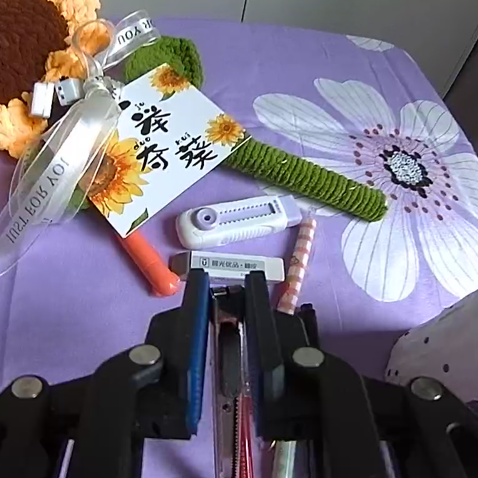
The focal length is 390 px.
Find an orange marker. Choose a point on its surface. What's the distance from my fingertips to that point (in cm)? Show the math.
Where the fingertips would meet: at (230, 284), depth ≈ 13.1 cm
Orange marker: at (149, 261), depth ≈ 21.0 cm
Forward = object depth − fingertip depth = 21.0 − 13.1 = 7.9 cm
Right of the fingertips ≈ -4.6 cm
Down from the fingertips ≈ 0.8 cm
Straight-line distance = √(forward² + right² + down²) = √(7.9² + (-4.6)² + 0.8²) = 9.2 cm
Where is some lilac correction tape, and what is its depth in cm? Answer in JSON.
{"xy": [239, 219], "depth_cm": 23.3}
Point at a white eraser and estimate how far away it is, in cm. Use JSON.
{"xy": [233, 263], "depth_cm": 13.2}
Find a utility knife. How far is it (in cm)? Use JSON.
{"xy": [227, 402], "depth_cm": 10.9}
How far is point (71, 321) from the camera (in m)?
0.189
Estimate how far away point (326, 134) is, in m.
0.310
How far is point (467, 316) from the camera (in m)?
0.141
